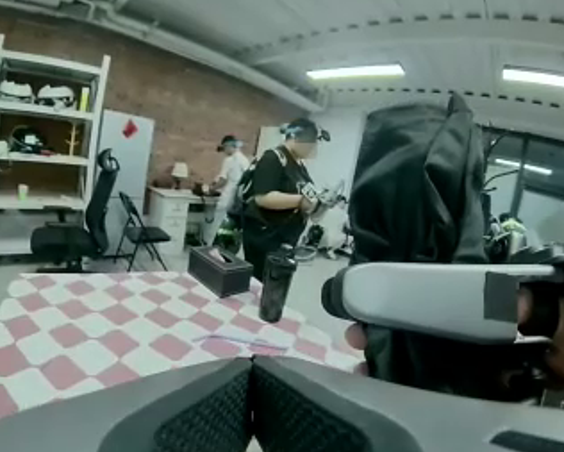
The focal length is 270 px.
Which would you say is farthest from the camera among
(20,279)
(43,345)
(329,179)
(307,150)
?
(329,179)

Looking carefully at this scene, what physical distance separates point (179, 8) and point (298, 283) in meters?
3.639

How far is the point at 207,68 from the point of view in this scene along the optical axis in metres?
3.468

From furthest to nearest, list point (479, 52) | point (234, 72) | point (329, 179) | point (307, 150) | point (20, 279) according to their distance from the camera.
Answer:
point (329, 179) > point (234, 72) > point (479, 52) > point (307, 150) > point (20, 279)

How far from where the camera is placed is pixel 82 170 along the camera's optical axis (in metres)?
2.473

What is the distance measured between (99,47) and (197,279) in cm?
323.5

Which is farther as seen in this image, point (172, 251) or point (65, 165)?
point (172, 251)

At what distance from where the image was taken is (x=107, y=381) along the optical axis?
1.315ft

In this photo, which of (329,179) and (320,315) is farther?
(329,179)

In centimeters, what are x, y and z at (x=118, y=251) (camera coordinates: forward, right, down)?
(259.9, -175.4, 27.8)

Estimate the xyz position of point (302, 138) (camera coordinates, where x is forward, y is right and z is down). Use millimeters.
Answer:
(1808, 146, -601)

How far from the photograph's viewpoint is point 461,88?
3376 mm

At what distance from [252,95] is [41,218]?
3.544 m

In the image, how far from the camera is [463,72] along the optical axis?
292.1 centimetres

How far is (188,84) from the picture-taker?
3.327 metres

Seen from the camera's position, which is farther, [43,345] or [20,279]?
[20,279]

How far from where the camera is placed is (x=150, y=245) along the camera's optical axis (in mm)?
3011

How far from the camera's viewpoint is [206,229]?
12.710 ft

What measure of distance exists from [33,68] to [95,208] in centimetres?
170.7

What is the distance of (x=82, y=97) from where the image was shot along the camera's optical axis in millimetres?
2012

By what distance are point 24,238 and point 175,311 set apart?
102.83 inches

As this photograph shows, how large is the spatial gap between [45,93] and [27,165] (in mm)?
910

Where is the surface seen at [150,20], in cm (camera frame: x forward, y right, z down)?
(268.0, -160.8, -262.7)
